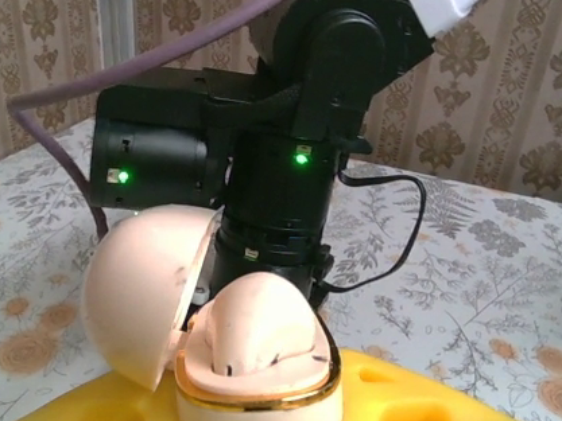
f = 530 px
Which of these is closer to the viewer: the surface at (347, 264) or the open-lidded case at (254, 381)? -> The open-lidded case at (254, 381).
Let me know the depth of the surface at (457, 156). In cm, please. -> It's about 75.9 cm away.
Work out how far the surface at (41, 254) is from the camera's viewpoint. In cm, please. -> Roughly 49.3 cm.
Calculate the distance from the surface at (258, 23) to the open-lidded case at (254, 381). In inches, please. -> My estimate is 8.3 in.
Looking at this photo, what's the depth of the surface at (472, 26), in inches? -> About 26.6 in.
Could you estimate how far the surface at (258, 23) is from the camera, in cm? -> The depth is 24.2 cm.
